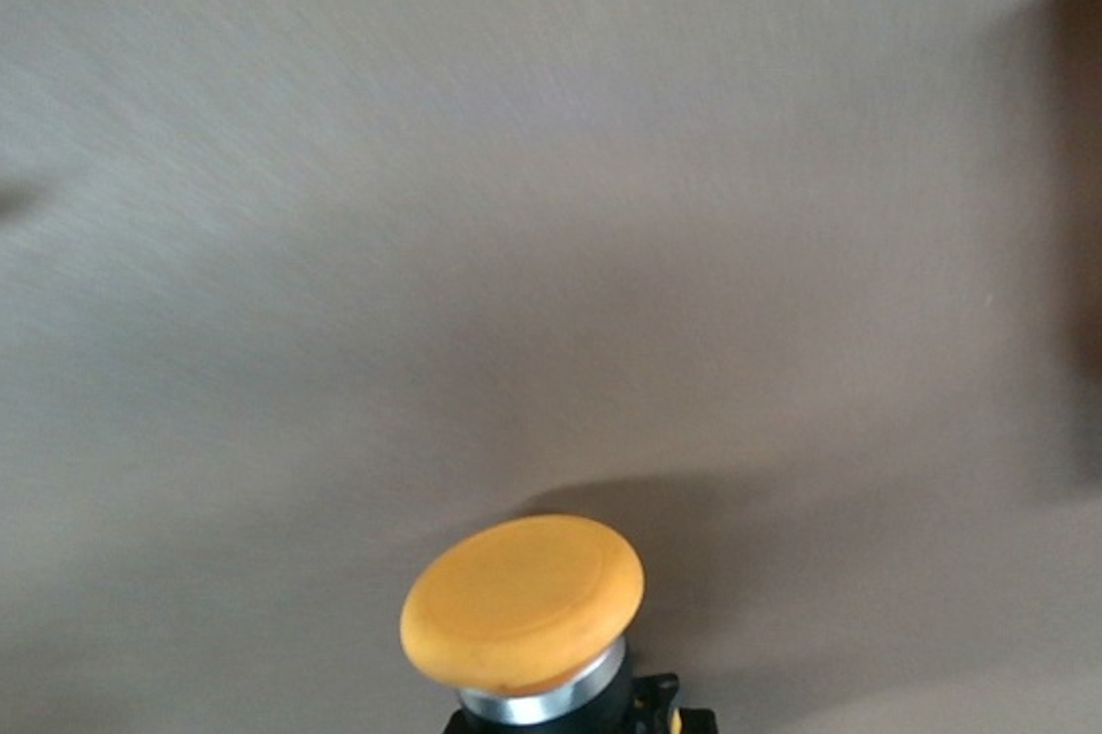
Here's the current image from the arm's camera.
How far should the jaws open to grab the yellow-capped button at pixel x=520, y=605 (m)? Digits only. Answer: 0.040
